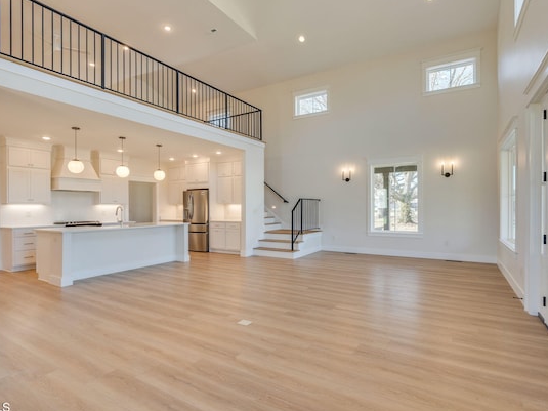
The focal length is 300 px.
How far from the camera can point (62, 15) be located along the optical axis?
4.25 m

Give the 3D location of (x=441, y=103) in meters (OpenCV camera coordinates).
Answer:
(3.88, -2.36, 6.84)

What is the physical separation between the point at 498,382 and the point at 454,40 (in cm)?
728

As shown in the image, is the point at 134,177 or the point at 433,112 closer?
the point at 433,112

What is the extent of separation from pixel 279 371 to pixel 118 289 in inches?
133

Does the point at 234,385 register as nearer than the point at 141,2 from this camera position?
Yes

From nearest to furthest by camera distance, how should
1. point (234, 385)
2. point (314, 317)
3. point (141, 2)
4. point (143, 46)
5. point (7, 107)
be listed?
point (234, 385) < point (314, 317) < point (7, 107) < point (141, 2) < point (143, 46)

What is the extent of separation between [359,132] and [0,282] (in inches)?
315

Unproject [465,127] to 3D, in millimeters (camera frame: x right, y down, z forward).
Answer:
(4261, -1727, 6571)

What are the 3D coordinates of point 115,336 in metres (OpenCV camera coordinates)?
(-1.50, 1.25, 2.91)

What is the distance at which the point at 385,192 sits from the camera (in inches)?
299

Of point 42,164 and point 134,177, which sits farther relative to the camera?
point 134,177

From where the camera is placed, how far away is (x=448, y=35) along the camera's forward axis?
6652 millimetres

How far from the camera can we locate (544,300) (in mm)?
3079

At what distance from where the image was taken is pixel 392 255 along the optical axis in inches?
289

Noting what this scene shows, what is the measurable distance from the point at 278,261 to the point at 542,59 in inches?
214

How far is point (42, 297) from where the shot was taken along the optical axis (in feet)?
13.9

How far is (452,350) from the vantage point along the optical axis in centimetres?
251

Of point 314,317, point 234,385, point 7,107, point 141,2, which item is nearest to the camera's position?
point 234,385

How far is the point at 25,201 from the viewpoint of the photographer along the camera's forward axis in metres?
6.61

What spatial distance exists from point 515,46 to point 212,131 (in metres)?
5.34

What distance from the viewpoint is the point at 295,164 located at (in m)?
8.92

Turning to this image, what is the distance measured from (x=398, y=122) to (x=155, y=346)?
7059 mm
